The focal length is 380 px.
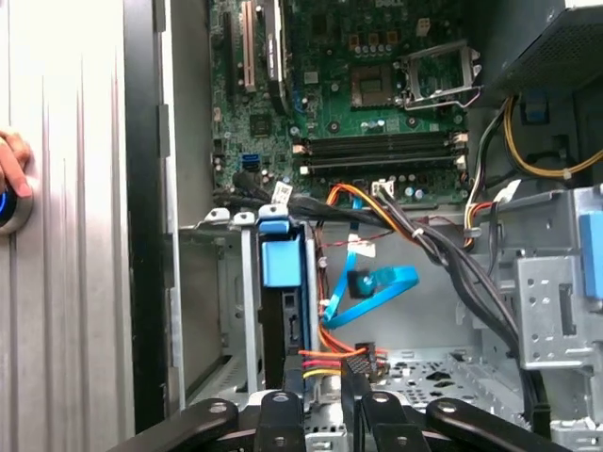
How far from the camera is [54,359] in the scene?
393 mm

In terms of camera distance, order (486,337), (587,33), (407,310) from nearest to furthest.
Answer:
(587,33) < (486,337) < (407,310)

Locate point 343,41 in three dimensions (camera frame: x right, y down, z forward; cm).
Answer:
(4.3, -18.5, 36.5)

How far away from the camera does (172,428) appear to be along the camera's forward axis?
96 millimetres

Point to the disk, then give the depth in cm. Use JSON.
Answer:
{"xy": [281, 263], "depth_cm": 22.0}

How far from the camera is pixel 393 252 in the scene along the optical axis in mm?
371

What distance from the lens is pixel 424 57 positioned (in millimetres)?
353

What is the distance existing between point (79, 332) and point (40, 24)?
0.345 metres

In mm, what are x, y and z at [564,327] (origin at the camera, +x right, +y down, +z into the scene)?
(146, 53, 203)

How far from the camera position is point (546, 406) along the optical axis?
0.200 meters

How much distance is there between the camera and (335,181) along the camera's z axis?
1.155ft

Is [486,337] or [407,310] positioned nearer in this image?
[486,337]

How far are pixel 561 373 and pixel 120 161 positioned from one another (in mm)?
421

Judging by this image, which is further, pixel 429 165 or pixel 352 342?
pixel 352 342

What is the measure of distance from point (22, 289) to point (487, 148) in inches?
19.61

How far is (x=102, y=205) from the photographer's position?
0.397 meters

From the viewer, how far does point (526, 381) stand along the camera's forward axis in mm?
222

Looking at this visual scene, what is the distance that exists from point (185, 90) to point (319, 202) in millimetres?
144
